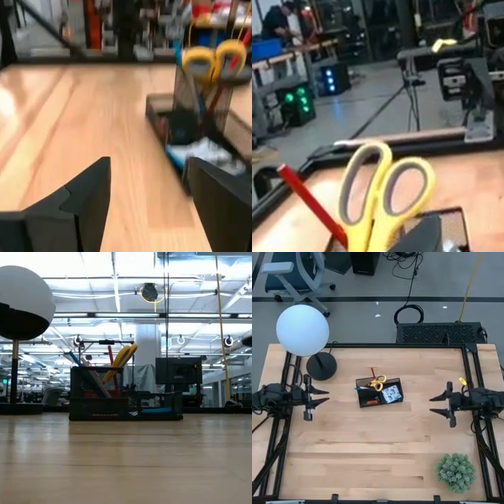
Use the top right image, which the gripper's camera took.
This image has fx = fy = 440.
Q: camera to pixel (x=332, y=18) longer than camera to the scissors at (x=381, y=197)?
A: Yep
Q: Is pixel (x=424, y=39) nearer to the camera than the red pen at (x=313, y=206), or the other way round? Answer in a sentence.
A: Of the red pen at (x=313, y=206) and pixel (x=424, y=39), the lower depth value goes to the red pen at (x=313, y=206).
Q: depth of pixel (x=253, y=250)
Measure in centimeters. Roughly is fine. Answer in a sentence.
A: The z-distance from the camera to pixel (x=253, y=250) is 56 centimeters.
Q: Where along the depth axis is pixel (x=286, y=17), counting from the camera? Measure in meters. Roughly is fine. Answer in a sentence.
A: The distance from the camera to pixel (x=286, y=17) is 5.28 meters.
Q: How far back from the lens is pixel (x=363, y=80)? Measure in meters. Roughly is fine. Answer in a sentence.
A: Pixel (x=363, y=80) has a depth from the camera of 5.68 meters.
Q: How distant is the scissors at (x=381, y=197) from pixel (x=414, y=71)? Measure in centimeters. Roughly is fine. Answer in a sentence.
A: The Euclidean distance from pixel (x=414, y=71) to the scissors at (x=381, y=197) measures 98 centimeters.
